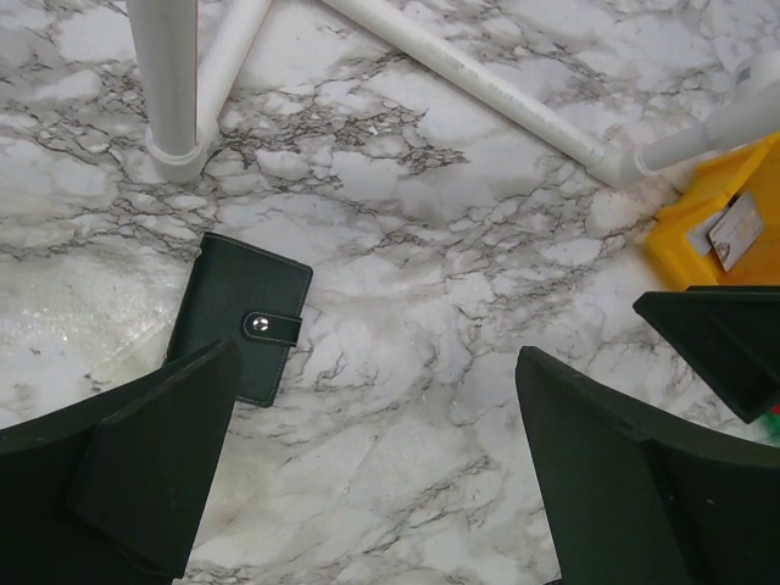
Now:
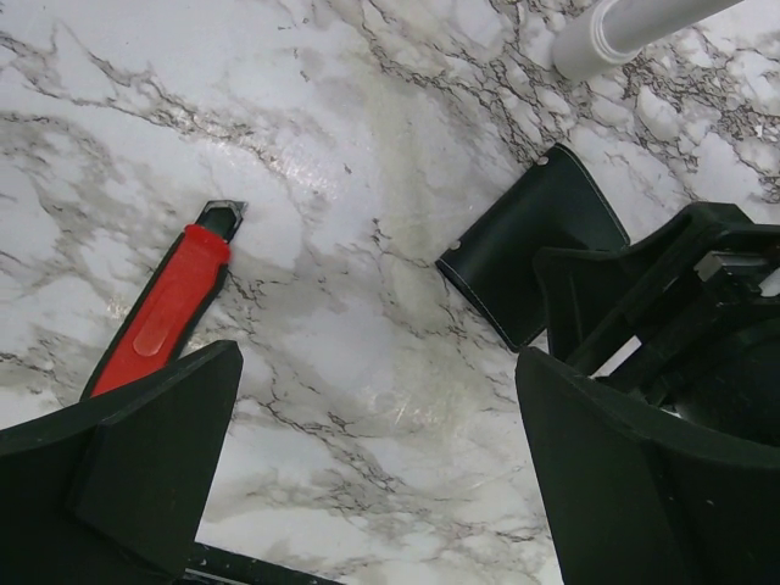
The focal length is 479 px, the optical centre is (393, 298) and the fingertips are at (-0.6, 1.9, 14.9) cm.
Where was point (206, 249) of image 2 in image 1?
out of view
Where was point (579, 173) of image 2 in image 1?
[235, 246]
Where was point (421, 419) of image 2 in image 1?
[233, 505]
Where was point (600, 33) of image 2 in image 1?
[157, 151]
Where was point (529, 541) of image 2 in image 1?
[398, 541]
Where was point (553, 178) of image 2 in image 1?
[218, 259]
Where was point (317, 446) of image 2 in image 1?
out of view
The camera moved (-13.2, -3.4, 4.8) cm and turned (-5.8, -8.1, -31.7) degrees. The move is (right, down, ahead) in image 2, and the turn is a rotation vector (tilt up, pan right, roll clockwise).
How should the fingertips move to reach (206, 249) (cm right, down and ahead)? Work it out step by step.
Match in image 1: out of view, so can't triangulate
Depth ≈ 24.7 cm
Right of the camera = (x − centre x) × depth ÷ focal length = (206 − 393) × 24.7 ÷ 479 = -9.6 cm
Down from the camera = (y − centre y) × depth ÷ focal length = (249 − 298) × 24.7 ÷ 479 = -2.5 cm
From the fingertips = (right, down, depth) − fingertips = (-9.6, -2.5, 24.7) − (-0.6, 1.9, 14.9) = (-9.0, -4.4, 9.8) cm
Between the fingers? no
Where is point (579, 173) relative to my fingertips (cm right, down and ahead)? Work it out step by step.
Match in image 1: (235, 246)
Lens distortion: small
Without the rotation = (235, 246) rotated by (5.8, 8.1, 31.7) degrees = (364, 144)
Shift in x = 364 − 579 = -215 px
Pixels from centre = 364 − 393 = -29 px
Depth = (focal length × move right − pixels from centre × move ahead) ÷ shift = (479 × (-13.2) − (-29) × 4.8) ÷ (-215) = (-6322.8 − (-139.2)) ÷ (-215) = -6183.6 ÷ (-215) = 28.8 cm
Right of the camera = (x − centre x) × depth ÷ focal length = (579 − 393) × 28.8 ÷ 479 = 11.2 cm
Down from the camera = (y − centre y) × depth ÷ focal length = (173 − 298) × 28.8 ÷ 479 = -7.5 cm
From the fingertips = (right, down, depth) − fingertips = (11.2, -7.5, 28.8) − (-0.6, 1.9, 14.9) = (11.8, -9.4, 13.9) cm
Between the fingers? no
